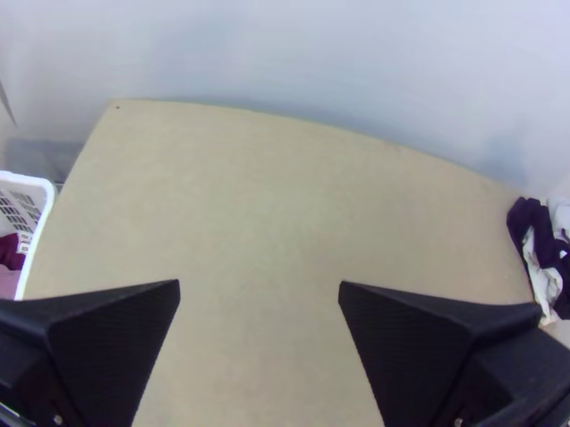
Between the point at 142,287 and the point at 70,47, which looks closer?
the point at 142,287

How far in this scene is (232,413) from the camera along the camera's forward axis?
0.260 m

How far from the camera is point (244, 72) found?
17.61 inches

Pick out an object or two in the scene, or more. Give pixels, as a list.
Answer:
- white basket (0, 177)

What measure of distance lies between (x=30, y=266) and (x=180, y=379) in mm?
287

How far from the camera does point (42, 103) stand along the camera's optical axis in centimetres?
42.6

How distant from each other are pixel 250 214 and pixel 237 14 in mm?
325

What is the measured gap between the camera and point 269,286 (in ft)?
1.145

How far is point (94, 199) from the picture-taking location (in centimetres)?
34.8

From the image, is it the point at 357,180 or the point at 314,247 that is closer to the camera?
the point at 314,247

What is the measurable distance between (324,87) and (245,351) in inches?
18.16

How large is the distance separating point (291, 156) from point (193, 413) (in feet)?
1.372

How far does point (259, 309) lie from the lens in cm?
33.1

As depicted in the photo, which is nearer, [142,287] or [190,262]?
[142,287]

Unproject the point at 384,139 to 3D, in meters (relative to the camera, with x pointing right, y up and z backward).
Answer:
(0.218, 0.160, -0.552)

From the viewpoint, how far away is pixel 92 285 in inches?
11.42

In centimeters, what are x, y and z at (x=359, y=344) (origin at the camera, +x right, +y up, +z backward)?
(2.9, -4.8, -9.0)

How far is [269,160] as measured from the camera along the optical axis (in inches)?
17.73
